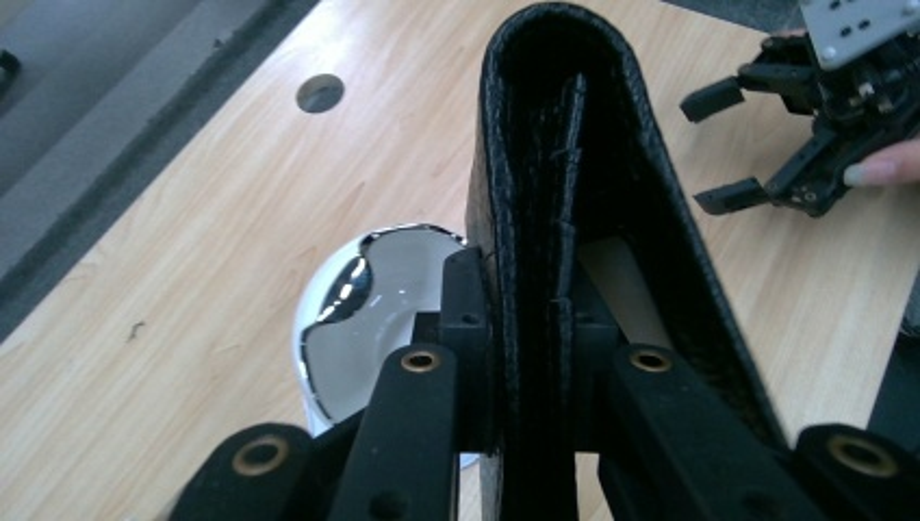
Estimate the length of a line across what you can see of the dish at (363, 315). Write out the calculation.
True size ≈ 11.6 cm
Edge pixels: (302, 387), (431, 223)
Size in the image = √((431 - 302)² + (387 - 223)²) = 209 px
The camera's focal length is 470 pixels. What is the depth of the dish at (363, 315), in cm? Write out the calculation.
Distance = focal length × true size / size in the image = 470 × 11.6 / 209 = 26.1 cm
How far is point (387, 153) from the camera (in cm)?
42.6
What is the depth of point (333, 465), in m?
0.065
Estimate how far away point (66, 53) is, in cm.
135.9
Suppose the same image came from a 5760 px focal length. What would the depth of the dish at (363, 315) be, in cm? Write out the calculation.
Distance = focal length × true size / size in the image = 5760 × 11.6 / 209 = 319.7 cm
